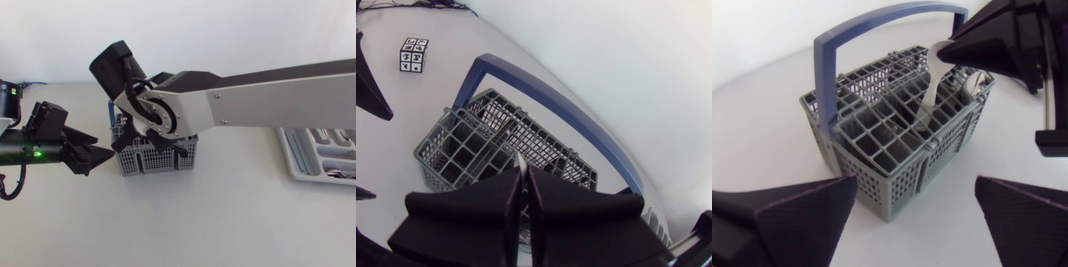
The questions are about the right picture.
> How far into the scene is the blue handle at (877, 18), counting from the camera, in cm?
Its depth is about 14.8 cm.
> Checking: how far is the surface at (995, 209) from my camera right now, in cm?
Close to 8.0 cm.
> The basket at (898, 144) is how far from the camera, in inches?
The basket at (898, 144) sits about 7.3 in away.
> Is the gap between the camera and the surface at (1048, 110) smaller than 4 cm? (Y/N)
N
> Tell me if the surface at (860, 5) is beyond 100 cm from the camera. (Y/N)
N
